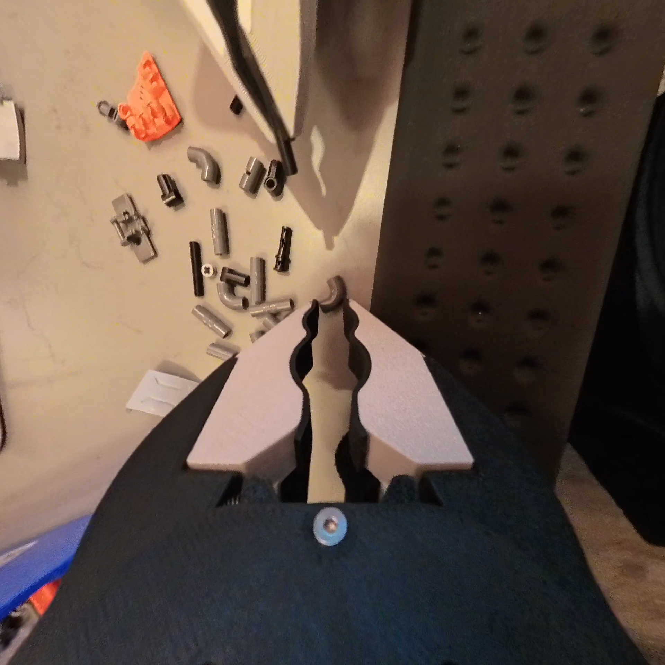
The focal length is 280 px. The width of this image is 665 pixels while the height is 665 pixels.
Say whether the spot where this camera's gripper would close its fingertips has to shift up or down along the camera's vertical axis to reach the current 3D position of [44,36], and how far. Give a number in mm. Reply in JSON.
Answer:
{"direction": "up", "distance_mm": 153}

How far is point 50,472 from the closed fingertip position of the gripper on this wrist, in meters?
0.242

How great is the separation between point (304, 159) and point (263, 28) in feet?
0.244

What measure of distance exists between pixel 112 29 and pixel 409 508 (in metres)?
0.260

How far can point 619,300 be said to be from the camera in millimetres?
132

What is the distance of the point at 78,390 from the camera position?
0.620 ft

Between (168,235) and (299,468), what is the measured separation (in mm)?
159

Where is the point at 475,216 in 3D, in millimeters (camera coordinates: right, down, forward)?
(62, -50, 122)

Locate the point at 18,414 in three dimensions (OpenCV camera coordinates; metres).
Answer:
(-0.225, 0.058, 0.199)

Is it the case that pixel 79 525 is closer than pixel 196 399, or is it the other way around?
pixel 196 399

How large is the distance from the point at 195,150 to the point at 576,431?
280 mm

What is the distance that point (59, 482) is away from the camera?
20.3 centimetres

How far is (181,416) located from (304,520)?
0.145 feet

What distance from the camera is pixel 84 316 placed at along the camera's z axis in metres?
0.180

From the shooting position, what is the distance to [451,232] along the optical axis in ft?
0.407

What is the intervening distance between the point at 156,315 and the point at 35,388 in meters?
0.112

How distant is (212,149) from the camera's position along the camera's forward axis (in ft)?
0.505

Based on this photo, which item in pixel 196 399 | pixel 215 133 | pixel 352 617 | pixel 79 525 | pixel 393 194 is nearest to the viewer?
pixel 352 617

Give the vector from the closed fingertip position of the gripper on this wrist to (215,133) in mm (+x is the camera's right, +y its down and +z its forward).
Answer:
(-64, -93, 1)

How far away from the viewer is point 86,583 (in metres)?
0.046

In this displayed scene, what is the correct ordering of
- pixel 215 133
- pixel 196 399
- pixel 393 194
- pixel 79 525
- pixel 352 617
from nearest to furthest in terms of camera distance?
pixel 352 617
pixel 196 399
pixel 393 194
pixel 215 133
pixel 79 525

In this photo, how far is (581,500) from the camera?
0.875m

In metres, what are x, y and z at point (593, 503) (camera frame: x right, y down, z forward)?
(0.809, 0.530, 0.865)

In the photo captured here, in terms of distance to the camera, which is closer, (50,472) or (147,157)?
(147,157)

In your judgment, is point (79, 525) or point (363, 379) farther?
point (79, 525)

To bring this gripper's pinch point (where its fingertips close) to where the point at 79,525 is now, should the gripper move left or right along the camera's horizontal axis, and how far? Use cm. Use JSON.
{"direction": "left", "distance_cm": 16.7}

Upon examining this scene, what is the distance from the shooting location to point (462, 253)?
0.124m
